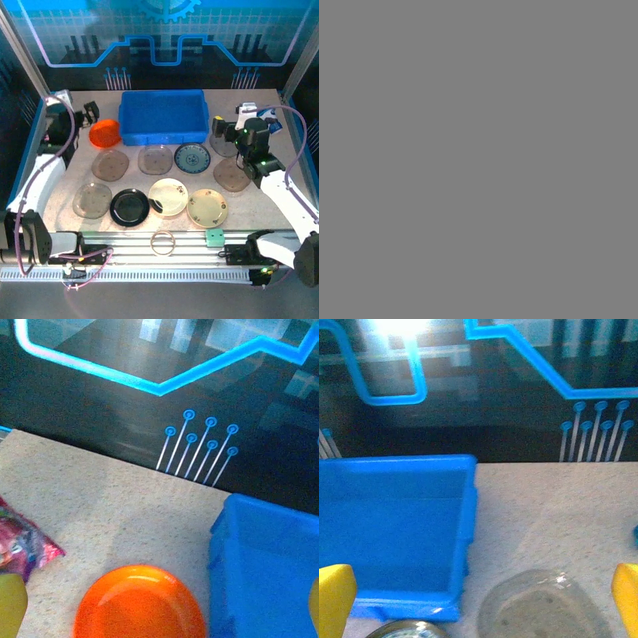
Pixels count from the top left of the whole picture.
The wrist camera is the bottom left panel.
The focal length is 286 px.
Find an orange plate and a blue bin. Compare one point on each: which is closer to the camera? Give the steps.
Orange plate: at (139, 615), depth ≈ 33.9 cm
Blue bin: at (294, 560), depth ≈ 45.8 cm
Comparison: 33.9 < 45.8
Answer: orange plate
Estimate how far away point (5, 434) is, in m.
0.496
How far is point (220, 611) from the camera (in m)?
0.327
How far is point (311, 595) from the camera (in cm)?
9.2
